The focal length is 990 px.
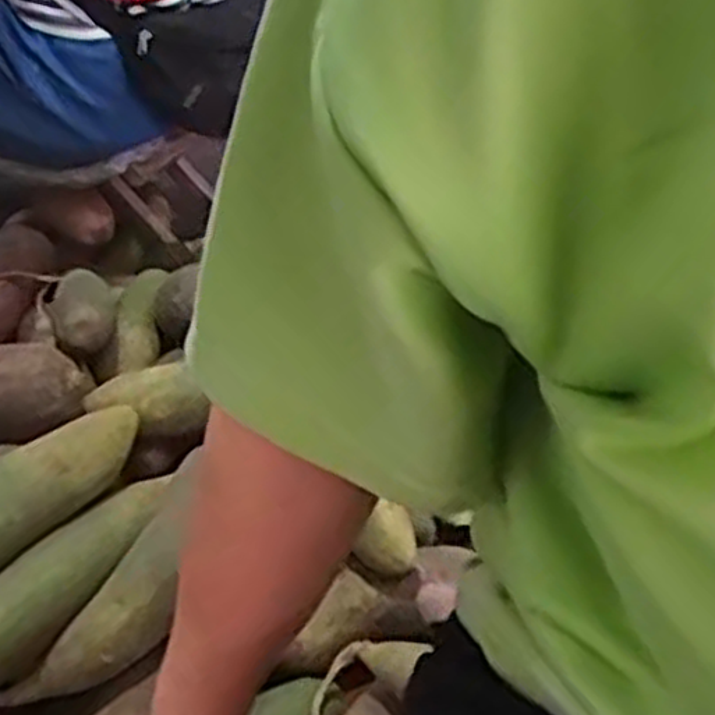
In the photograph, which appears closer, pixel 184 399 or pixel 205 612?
pixel 205 612

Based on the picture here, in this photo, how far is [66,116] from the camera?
972 millimetres

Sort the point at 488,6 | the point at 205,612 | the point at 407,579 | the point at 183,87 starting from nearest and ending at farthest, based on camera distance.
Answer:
1. the point at 488,6
2. the point at 205,612
3. the point at 407,579
4. the point at 183,87

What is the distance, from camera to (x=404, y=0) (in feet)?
0.636

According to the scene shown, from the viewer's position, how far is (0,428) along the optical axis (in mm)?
722

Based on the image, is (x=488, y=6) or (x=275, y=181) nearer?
(x=488, y=6)

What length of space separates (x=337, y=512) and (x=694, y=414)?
0.207 meters

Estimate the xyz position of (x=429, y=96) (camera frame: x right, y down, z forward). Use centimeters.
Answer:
(1.4, -5.2, 19.4)

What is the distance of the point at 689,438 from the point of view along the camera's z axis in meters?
0.210

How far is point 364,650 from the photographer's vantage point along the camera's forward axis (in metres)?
0.683

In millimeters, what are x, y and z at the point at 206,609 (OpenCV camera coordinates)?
(-64, 106, 433)

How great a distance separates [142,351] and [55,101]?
0.890 ft

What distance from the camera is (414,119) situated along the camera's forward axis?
7.70 inches

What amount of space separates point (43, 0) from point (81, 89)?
99mm

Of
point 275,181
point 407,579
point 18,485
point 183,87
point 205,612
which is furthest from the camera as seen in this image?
point 183,87

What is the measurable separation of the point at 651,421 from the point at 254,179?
0.427ft

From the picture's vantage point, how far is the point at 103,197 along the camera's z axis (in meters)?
1.106

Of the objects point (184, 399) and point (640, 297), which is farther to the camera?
point (184, 399)

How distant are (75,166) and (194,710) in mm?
724

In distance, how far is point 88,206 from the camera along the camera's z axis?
108.1 centimetres

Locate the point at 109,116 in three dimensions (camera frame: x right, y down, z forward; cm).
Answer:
(-25.6, -24.8, 99.4)

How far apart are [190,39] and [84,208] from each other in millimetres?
244

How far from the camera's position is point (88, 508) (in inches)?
27.03
